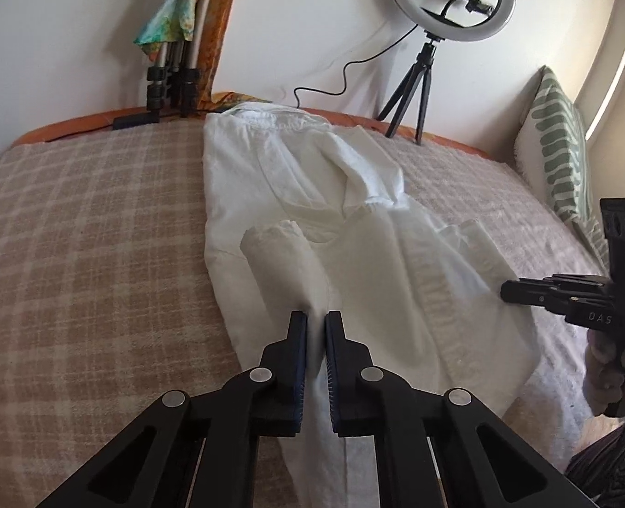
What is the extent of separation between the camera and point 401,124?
58.7 cm

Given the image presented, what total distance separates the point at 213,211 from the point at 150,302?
0.285 ft

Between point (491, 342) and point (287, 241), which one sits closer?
point (287, 241)

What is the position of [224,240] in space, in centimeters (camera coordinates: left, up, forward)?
(6.2, 0.9, 19.3)

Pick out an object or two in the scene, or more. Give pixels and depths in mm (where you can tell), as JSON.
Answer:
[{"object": "white garment", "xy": [275, 180], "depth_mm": 255}, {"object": "green-patterned pillow", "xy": [556, 161]}, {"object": "colourful scarf", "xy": [175, 20], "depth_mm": 231}, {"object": "checked beige bed cover", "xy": [67, 240]}, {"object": "small tripod", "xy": [428, 55], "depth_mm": 390}]

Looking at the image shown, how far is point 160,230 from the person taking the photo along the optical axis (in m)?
0.205

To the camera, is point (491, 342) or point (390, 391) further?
point (491, 342)

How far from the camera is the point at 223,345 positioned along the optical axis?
16.0 cm

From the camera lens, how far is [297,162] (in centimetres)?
29.7

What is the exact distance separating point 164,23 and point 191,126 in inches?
6.07

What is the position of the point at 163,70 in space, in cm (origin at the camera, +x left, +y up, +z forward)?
(20.0, 24.3, 28.1)

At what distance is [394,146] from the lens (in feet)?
1.475

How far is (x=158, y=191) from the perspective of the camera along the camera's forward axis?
0.764ft

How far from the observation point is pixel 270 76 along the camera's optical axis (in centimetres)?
40.2

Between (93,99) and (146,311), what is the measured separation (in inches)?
15.22

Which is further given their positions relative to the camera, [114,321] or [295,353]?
[114,321]

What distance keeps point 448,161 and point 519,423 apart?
48.5 centimetres

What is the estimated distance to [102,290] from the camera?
15.6 cm
